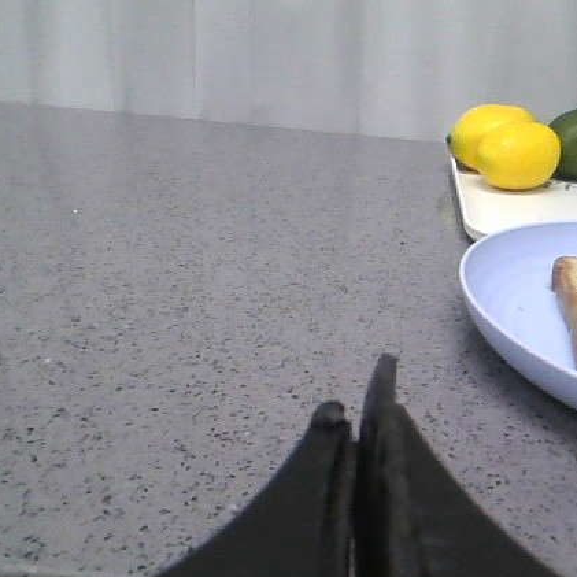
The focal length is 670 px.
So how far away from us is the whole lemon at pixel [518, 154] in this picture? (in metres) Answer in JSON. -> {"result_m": 0.553}
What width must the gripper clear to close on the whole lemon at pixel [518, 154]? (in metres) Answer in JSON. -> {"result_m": 0.069}
